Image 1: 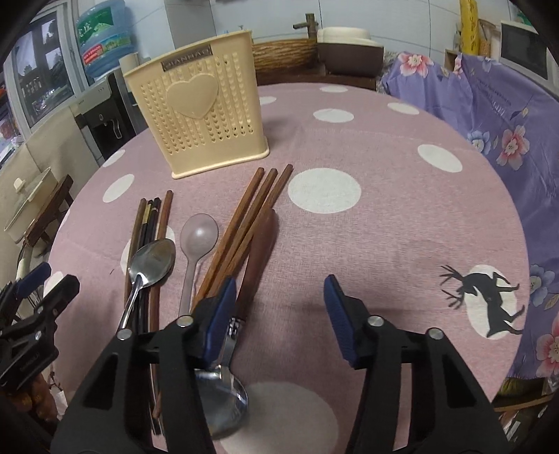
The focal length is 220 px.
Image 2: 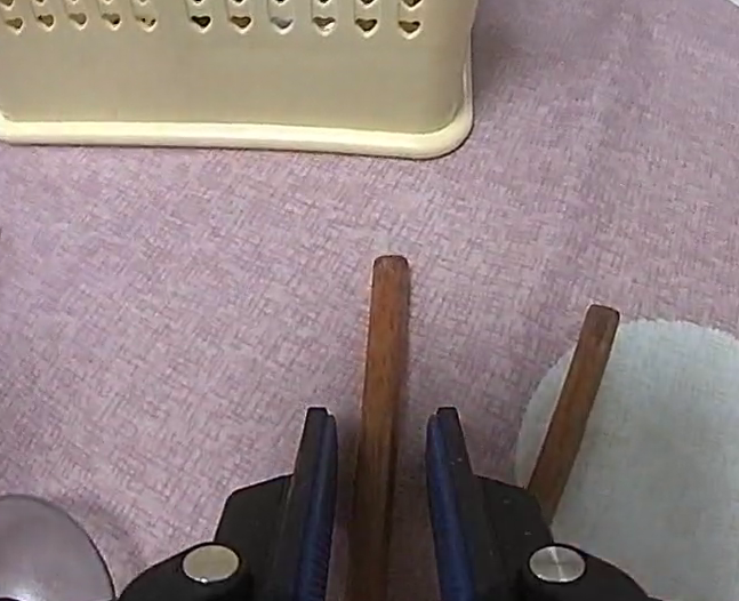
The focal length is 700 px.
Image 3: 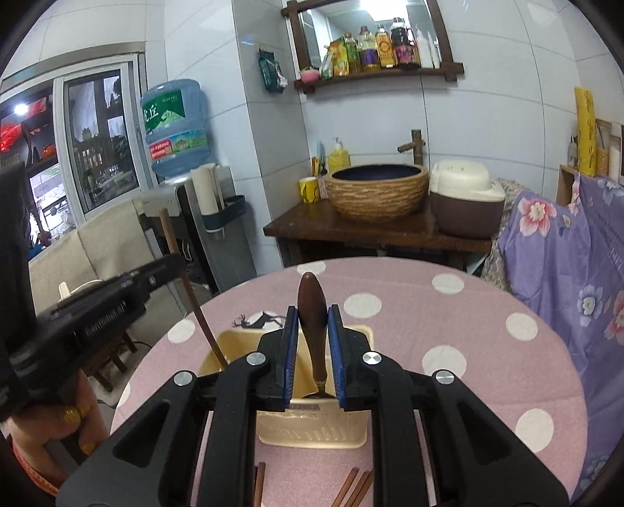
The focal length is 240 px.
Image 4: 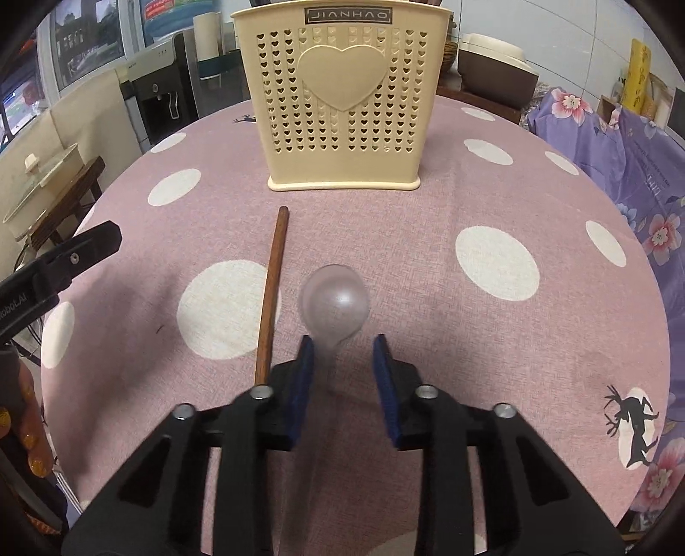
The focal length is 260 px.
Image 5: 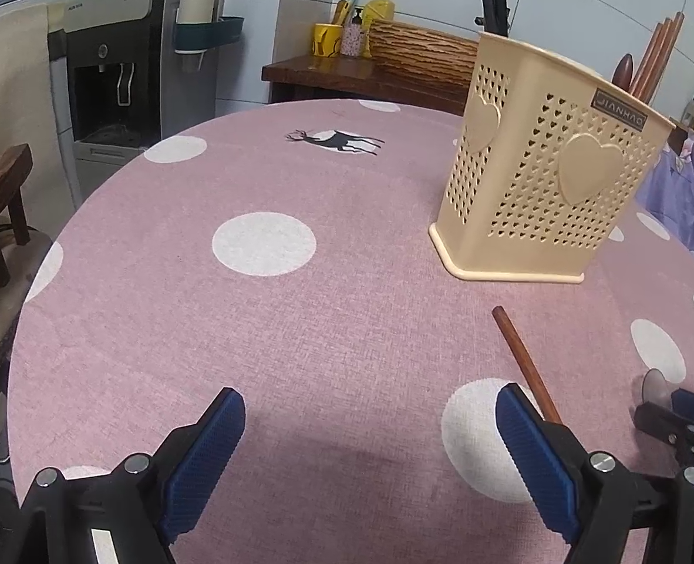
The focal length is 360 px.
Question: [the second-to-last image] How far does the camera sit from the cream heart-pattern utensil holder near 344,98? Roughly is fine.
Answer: 15 centimeters

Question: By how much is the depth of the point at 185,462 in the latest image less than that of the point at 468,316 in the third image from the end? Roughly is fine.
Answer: 28 centimeters

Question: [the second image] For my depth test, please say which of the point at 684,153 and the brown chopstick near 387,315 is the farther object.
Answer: the point at 684,153

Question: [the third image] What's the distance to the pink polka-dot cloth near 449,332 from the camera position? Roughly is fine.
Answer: 33 centimeters

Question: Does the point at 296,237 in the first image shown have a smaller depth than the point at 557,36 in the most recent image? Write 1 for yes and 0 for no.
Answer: 1

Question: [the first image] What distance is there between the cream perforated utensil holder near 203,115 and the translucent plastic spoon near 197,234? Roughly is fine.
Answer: 13 centimeters

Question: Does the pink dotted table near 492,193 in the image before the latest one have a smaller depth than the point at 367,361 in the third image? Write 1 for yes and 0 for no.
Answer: 0

